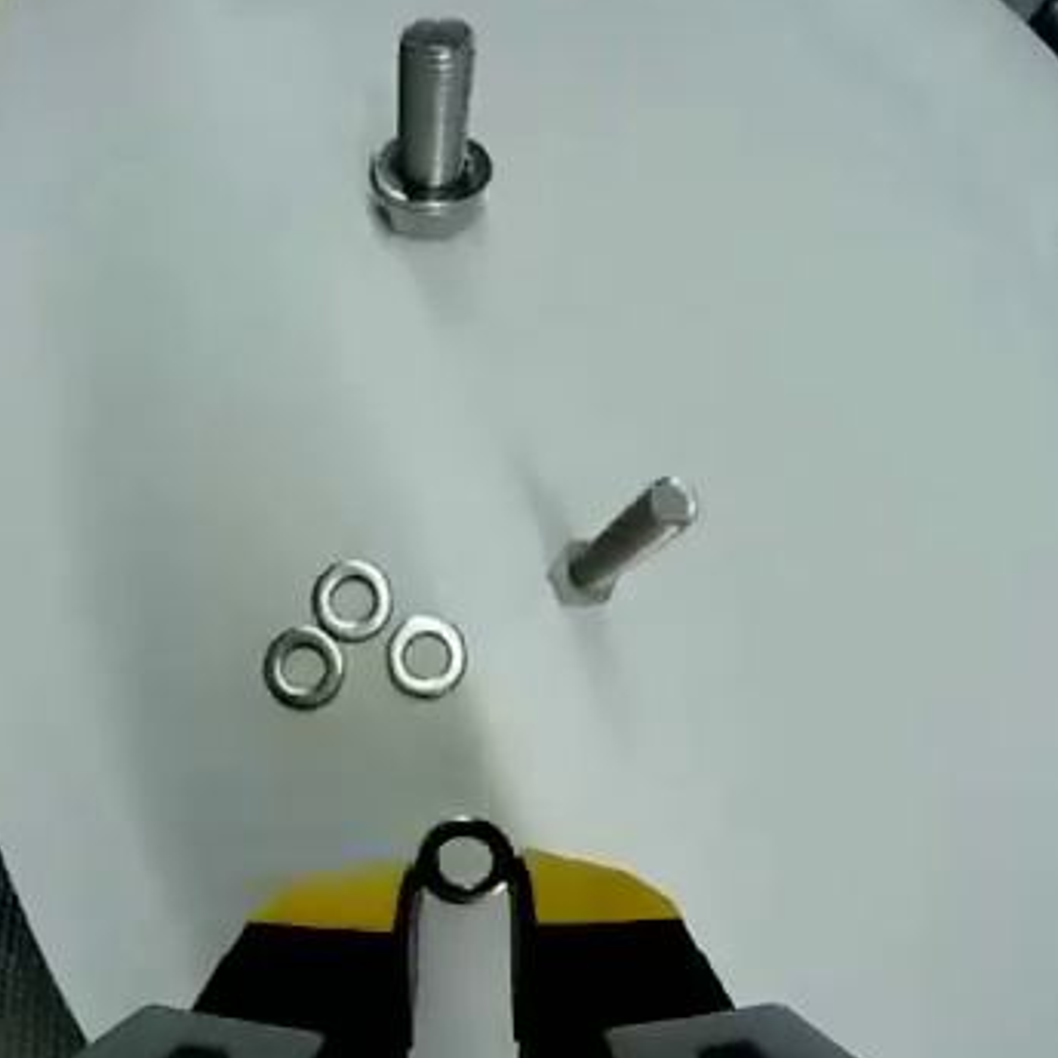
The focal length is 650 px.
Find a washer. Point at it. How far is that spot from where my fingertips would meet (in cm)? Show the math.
Where the fingertips would meet: at (492, 841), depth ≈ 12.8 cm
Washer: at (352, 573), depth ≈ 16.0 cm
Ahead = object depth − fingertip depth = 16.0 − 12.8 = 3.2 cm
Right of the fingertips ≈ -3.2 cm
Down from the fingertips ≈ -5.6 cm
Total distance = √(ahead² + right² + down²) = √(3.2² + (-3.2)² + (-5.6)²) = 7.2 cm
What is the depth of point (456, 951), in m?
0.14
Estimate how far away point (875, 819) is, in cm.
15.3
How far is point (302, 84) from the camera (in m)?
0.20
